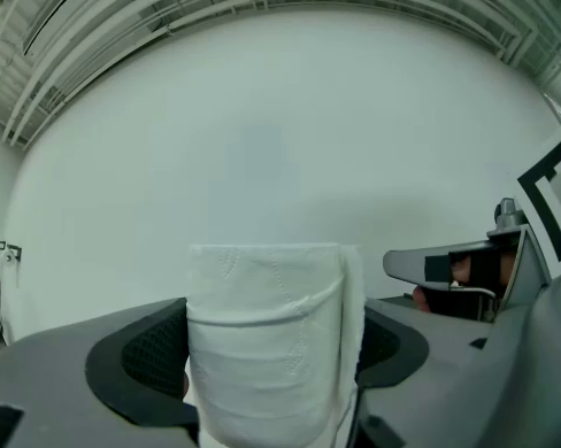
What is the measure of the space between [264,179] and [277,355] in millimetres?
305

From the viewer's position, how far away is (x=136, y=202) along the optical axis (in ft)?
1.184

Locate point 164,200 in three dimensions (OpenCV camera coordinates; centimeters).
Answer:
(-26.9, -5.4, 35.1)

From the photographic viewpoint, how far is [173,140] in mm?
401

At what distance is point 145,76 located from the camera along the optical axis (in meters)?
0.573

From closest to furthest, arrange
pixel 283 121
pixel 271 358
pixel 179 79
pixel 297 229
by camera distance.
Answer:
pixel 271 358
pixel 297 229
pixel 283 121
pixel 179 79

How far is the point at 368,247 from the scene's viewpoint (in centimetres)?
29.1

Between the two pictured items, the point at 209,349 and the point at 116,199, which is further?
the point at 116,199

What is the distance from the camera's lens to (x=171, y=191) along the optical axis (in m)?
0.355

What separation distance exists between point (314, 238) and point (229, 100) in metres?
0.450

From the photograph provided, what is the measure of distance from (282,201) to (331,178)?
106 mm

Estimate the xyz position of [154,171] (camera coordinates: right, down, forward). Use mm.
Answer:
(-332, -138, 379)

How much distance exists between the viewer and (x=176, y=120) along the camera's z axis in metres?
0.426

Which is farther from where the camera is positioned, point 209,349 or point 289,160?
point 289,160

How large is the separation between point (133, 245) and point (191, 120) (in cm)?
38.1

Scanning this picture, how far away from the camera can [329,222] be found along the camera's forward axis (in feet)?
1.004

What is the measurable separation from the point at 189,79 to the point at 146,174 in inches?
17.24

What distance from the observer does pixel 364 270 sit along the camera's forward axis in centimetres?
28.3

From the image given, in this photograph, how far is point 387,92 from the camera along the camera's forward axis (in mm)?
377

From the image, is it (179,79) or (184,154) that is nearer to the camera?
(184,154)

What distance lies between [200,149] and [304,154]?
250 mm

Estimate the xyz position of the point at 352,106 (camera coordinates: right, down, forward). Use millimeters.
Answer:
(187, -293, 373)

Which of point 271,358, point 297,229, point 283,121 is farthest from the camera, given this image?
point 283,121
